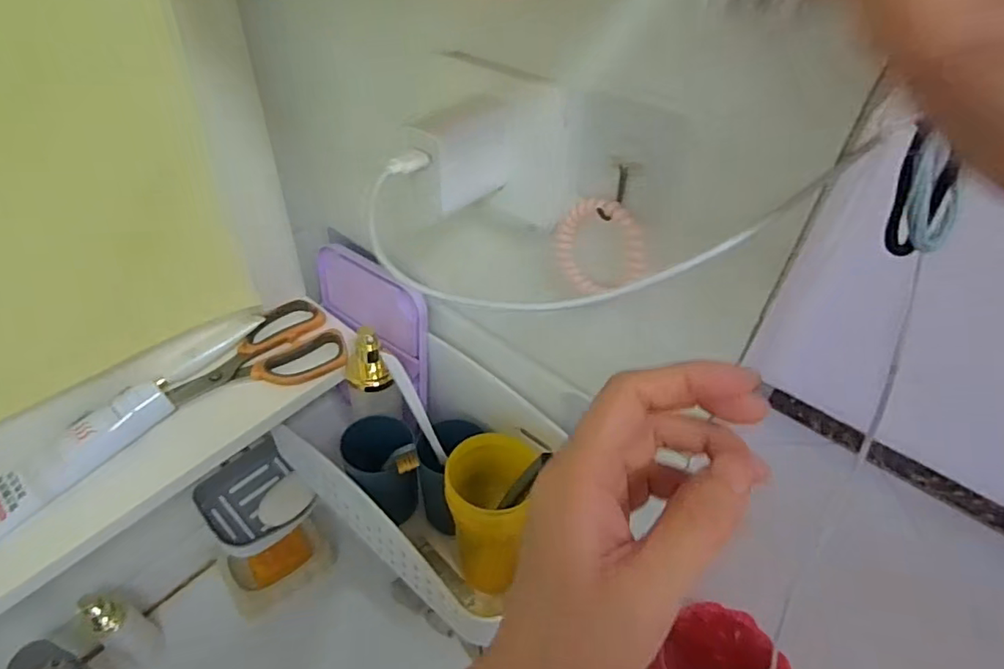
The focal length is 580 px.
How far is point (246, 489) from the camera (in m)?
0.62
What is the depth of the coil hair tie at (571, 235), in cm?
32.7
